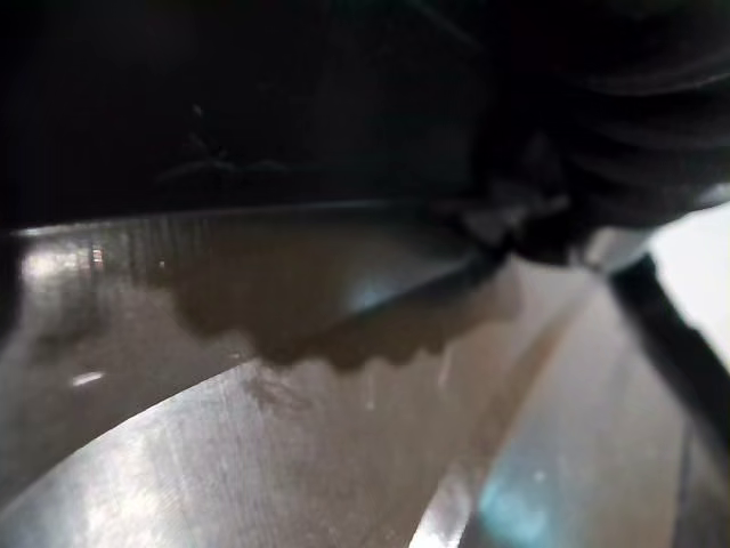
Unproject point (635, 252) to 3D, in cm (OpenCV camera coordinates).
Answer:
(5.7, -0.7, 7.6)

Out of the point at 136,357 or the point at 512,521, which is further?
the point at 512,521

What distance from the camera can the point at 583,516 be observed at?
11.6 cm

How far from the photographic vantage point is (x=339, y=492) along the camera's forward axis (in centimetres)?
7.4

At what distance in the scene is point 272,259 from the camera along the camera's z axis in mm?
73

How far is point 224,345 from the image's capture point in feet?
0.22

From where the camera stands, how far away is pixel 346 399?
81 mm

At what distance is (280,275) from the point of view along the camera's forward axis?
7.4cm

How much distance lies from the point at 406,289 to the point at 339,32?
0.195ft

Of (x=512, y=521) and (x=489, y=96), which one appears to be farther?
(x=512, y=521)

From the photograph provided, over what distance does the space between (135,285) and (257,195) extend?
28 mm

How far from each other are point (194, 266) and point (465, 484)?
0.09 meters

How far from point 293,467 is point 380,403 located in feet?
0.08

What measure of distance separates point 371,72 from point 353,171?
20 mm

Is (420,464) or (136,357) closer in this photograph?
(136,357)

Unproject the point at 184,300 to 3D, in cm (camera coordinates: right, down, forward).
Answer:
(-3.5, 0.3, 6.4)

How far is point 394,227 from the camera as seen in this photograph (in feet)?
0.30

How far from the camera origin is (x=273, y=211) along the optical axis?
0.07 metres

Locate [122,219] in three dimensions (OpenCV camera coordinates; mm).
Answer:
(-44, -11, 60)

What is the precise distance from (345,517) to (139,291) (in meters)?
0.06

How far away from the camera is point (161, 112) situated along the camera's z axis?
0.198ft
